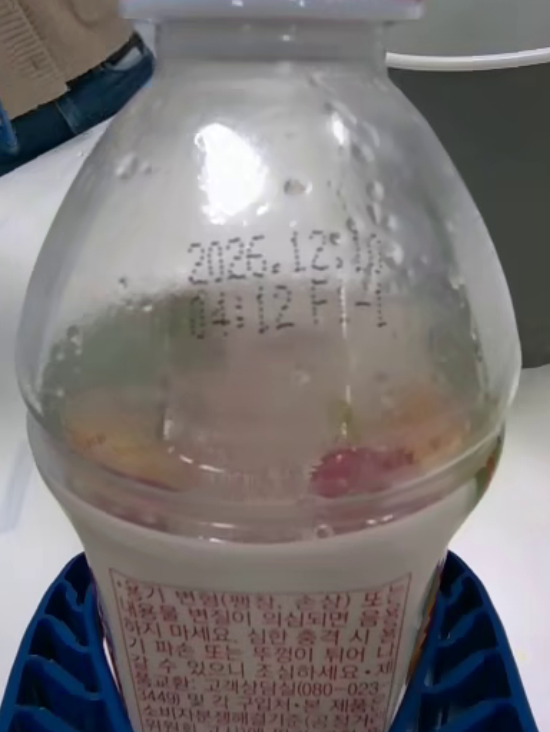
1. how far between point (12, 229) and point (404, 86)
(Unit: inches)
22.3 in.
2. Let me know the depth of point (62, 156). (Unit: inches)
30.3 in.
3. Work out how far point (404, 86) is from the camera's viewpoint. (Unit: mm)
238 mm.
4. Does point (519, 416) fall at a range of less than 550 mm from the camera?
Yes.
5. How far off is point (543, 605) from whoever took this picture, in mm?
297 mm.
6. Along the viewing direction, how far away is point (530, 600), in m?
0.300 m.
